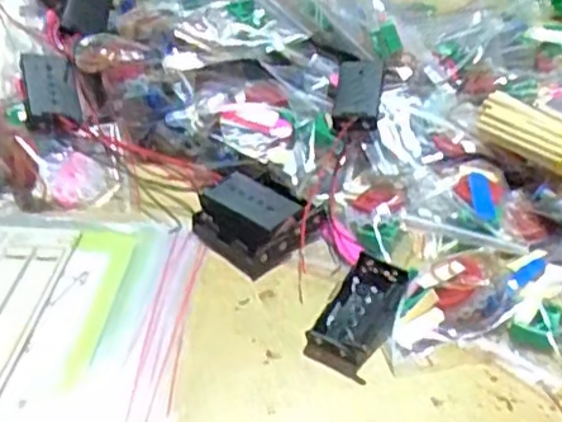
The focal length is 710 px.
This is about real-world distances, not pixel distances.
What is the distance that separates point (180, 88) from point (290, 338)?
0.711 ft

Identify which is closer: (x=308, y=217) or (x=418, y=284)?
(x=418, y=284)

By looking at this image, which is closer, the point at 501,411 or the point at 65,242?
the point at 501,411

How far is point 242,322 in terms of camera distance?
15.68 inches

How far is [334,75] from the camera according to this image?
1.751 feet

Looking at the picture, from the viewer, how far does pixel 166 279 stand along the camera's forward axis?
0.407m

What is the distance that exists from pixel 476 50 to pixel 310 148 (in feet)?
0.603

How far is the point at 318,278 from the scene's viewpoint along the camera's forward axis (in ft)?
1.401

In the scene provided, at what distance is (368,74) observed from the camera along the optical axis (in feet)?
1.685

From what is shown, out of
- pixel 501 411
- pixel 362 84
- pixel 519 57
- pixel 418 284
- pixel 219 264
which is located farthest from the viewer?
pixel 519 57

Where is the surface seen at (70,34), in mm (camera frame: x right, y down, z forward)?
(-155, -131, 566)

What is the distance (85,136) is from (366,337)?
24.1 cm

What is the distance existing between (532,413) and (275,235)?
0.587 feet

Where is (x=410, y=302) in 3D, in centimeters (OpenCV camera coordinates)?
(7.1, 5.0, 38.5)

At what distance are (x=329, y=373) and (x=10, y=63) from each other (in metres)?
0.325

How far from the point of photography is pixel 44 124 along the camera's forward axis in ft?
1.595

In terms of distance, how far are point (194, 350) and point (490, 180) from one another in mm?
222

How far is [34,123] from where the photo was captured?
486mm

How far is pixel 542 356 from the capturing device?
37.3 centimetres

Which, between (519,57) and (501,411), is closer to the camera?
(501,411)

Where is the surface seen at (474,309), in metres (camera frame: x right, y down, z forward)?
(0.107, 0.055, 0.382)

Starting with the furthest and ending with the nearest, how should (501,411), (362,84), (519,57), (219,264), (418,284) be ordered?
1. (519,57)
2. (362,84)
3. (219,264)
4. (418,284)
5. (501,411)

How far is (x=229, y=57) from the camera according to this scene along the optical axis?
538 millimetres
